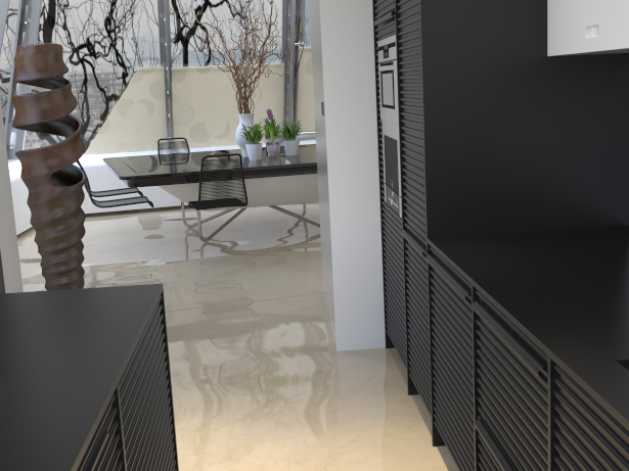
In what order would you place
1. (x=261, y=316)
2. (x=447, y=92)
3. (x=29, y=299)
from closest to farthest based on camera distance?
(x=29, y=299) → (x=447, y=92) → (x=261, y=316)

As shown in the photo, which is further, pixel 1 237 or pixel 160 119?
pixel 160 119

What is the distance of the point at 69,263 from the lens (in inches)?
266

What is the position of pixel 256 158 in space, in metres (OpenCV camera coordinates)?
(-0.56, -0.74, 8.85)

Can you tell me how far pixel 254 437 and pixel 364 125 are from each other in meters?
1.82

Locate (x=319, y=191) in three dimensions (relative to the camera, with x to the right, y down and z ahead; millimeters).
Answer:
(36, -296, 6149)

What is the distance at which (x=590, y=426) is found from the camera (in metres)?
1.78

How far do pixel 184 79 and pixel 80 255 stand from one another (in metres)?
4.96

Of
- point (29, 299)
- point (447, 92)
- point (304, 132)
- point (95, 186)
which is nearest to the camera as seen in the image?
point (29, 299)

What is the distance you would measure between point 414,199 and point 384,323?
1351 mm

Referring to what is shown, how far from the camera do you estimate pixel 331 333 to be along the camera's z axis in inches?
211

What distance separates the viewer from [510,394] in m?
2.41

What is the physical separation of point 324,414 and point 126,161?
233 inches

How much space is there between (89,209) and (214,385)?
6899 mm

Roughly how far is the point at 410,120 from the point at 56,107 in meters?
3.55

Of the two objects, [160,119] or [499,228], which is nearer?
[499,228]

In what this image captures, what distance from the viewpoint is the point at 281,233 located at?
912 centimetres

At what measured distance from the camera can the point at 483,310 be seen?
2.60 meters

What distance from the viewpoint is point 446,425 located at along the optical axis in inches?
133

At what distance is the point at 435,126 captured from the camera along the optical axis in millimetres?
3418

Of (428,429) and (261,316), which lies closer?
(428,429)

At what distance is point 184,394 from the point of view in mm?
4423

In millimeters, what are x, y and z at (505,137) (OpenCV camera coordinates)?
(727, -373, 3439)
